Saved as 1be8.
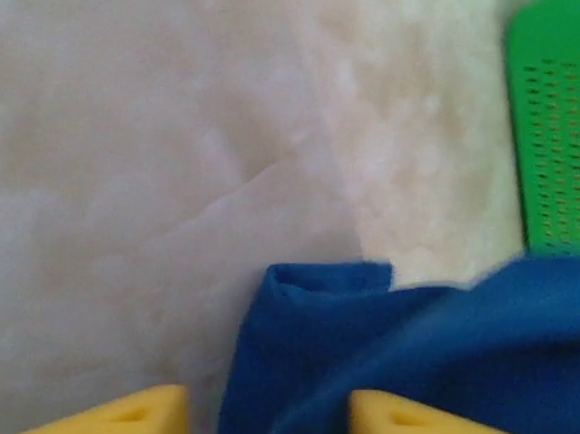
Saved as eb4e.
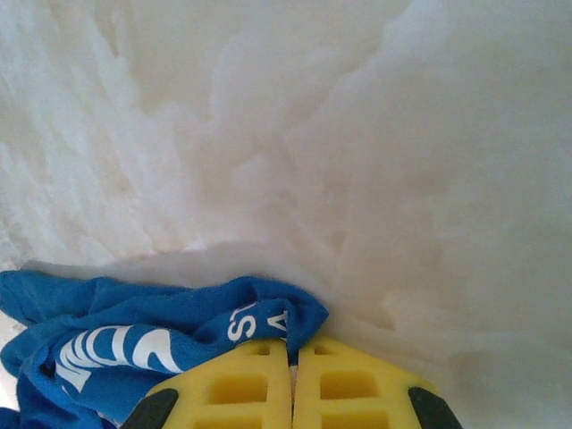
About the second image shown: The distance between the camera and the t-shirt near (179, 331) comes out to 4.5 inches.
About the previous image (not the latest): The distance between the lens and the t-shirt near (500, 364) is 3.6 inches.
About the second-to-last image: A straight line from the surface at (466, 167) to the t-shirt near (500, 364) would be 10.8 inches long.
